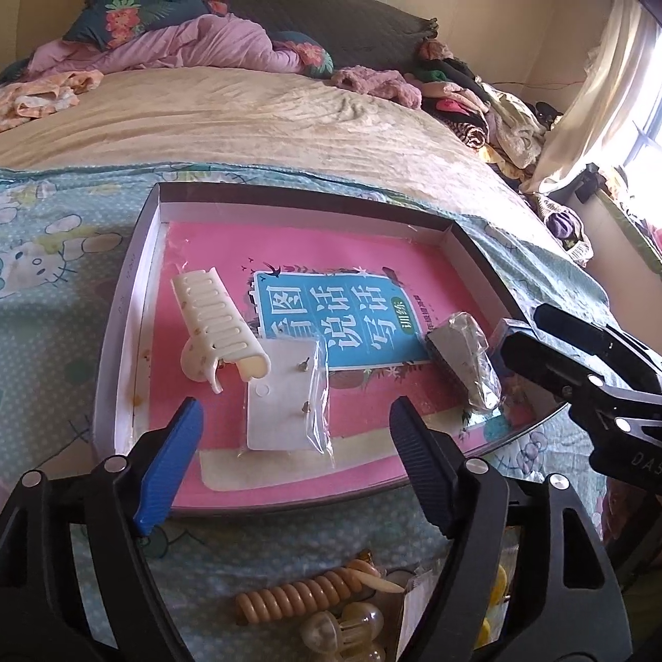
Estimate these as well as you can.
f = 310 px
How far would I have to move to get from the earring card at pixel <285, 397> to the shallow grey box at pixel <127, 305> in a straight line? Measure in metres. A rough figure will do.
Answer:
My estimate is 0.10m.
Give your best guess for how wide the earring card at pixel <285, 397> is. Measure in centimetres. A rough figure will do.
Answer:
I'd say 4cm.
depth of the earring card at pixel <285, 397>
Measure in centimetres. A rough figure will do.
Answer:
Maybe 15cm.
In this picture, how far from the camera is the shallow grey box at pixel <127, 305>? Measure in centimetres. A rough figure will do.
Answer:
I'd estimate 15cm.
